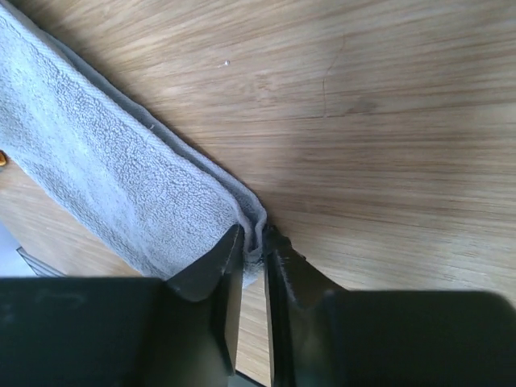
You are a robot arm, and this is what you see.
How far does the grey towel located at <146, 193> sit to either side of the jaws? Reply in plain English.
The arm's lateral step to align the jaws with the grey towel located at <146, 193> is 5.9cm to the left.
How far to go forward till I'm level with the grey towel located at <146, 193>? Reply in plain English.
Ignoring sideways offset, the grey towel located at <146, 193> is ahead of the fingertips along the approach axis by 2.8cm.
